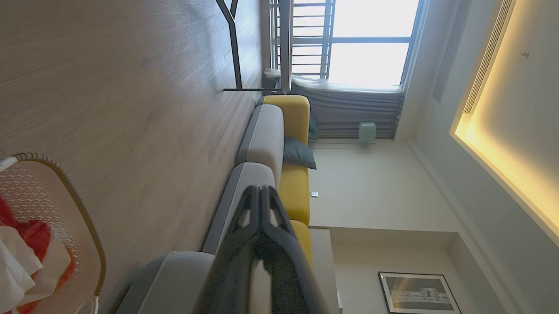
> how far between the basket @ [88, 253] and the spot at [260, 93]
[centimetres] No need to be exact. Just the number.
295
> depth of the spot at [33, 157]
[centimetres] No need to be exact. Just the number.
33
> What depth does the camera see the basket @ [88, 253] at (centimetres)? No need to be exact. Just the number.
45
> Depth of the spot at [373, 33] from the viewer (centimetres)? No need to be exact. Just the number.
334
